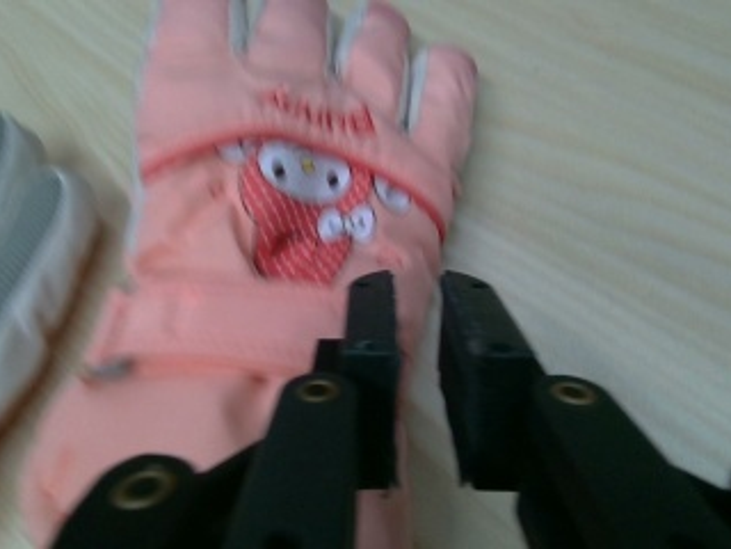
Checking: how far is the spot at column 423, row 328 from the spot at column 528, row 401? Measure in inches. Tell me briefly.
roughly 3.1 inches
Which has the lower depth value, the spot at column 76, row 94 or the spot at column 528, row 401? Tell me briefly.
It's the spot at column 528, row 401.
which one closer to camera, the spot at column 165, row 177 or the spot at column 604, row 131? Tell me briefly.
Looks like the spot at column 165, row 177.
